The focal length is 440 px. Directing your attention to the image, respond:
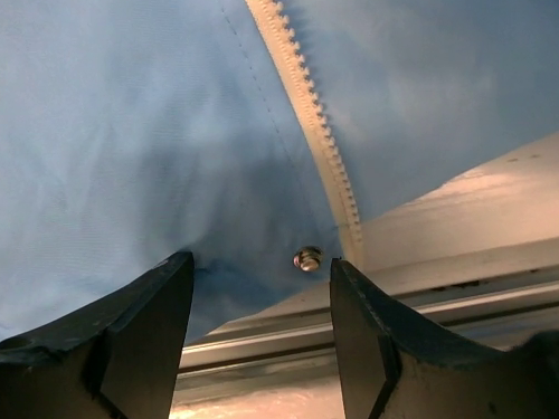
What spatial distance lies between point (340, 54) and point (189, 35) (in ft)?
0.140

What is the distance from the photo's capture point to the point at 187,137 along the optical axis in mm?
130

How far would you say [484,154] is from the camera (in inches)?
5.63

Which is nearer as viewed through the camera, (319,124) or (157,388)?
(157,388)

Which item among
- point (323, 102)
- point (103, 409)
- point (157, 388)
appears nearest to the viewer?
point (103, 409)

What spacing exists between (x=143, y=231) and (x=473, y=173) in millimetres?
112

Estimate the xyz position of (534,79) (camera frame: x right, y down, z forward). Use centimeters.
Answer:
(7.7, -3.9, 13.3)

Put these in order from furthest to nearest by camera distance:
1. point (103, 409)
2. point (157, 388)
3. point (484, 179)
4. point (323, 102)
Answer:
point (484, 179) > point (323, 102) > point (157, 388) > point (103, 409)

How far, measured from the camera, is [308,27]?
12.3 cm

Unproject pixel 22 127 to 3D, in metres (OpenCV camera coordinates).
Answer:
(-0.076, -0.024, 0.129)

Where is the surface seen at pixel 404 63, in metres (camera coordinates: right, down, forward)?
(0.036, -0.042, 0.128)

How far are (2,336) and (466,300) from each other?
177 millimetres

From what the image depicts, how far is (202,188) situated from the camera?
0.449ft

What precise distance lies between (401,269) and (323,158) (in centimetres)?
5.9

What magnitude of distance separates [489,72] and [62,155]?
5.13 inches

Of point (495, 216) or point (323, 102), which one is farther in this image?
point (495, 216)

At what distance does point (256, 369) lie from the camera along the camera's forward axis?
17.9 cm

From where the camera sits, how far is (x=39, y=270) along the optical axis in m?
0.148

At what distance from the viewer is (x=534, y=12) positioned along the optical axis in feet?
0.409

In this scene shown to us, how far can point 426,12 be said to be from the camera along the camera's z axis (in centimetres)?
12.3

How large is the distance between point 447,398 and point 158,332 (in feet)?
0.255

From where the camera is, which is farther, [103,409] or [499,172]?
[499,172]

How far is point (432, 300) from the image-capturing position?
0.174 meters
